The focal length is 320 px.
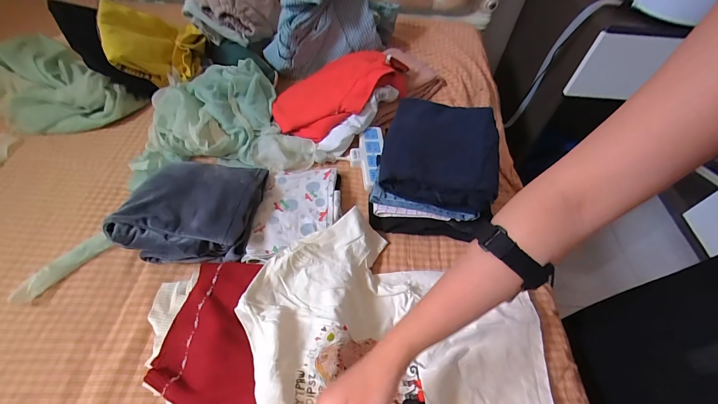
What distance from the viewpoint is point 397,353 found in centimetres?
30.6

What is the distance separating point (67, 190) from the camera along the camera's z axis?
2.188 ft

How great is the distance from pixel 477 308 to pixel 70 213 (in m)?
0.774

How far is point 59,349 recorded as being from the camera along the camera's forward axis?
0.497 meters

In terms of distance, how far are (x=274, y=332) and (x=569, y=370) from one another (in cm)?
48.4

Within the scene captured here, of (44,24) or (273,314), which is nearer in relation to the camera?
(273,314)

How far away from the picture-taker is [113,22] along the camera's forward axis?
2.606 ft

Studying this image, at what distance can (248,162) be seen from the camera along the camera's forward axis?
2.406 ft

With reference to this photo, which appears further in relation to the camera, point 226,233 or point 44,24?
point 44,24

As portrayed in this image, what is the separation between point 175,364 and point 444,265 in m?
0.474

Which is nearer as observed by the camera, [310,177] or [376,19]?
[310,177]

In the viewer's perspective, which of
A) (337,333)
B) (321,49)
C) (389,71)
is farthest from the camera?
(321,49)

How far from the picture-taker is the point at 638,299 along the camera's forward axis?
55.5cm

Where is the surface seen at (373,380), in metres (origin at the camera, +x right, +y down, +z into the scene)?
(0.014, 0.168, 0.302)

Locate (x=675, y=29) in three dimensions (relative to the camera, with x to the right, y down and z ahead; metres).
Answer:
(0.782, -0.425, 0.790)

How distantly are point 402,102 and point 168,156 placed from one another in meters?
0.534

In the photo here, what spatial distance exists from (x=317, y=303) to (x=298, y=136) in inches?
16.26

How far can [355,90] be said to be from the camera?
76.7 cm

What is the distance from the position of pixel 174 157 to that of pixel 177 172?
0.158 metres

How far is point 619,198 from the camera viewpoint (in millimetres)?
269

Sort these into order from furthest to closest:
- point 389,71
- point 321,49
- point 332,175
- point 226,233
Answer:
1. point 321,49
2. point 389,71
3. point 332,175
4. point 226,233

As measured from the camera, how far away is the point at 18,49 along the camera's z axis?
2.762 feet

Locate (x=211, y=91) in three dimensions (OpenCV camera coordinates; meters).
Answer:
(-0.346, -0.259, 0.748)
